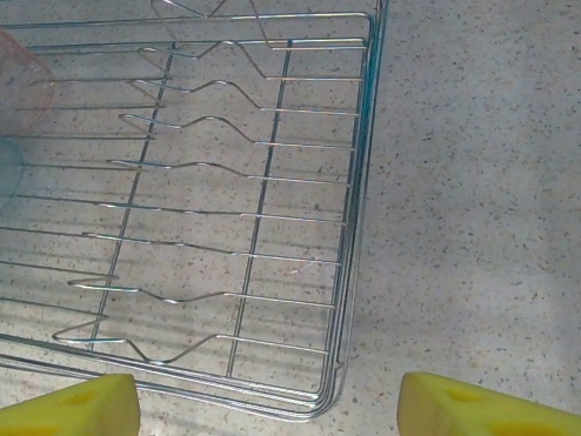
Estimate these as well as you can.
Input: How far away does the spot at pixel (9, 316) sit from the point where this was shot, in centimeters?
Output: 37.8 centimeters
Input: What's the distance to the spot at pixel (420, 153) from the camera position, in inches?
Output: 14.4 inches
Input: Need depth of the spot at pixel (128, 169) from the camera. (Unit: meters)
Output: 0.406 meters
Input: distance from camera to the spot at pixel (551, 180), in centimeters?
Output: 34.1 centimeters
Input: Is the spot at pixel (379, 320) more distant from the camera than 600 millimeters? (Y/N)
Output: N
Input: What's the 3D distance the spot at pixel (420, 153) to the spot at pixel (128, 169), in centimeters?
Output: 24.9 centimeters
